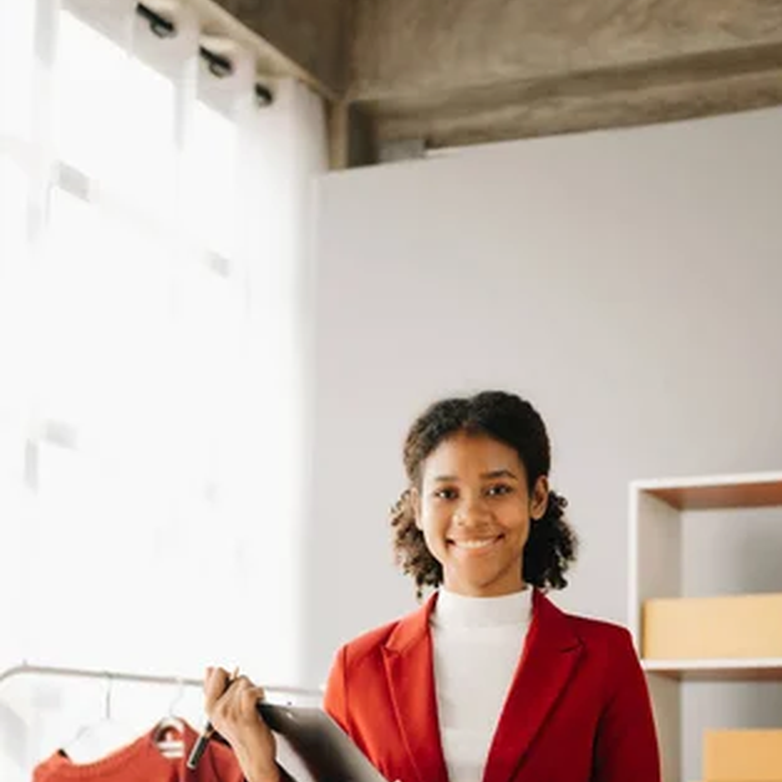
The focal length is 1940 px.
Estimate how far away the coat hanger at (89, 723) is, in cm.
397.7
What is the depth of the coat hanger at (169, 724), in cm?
374.2
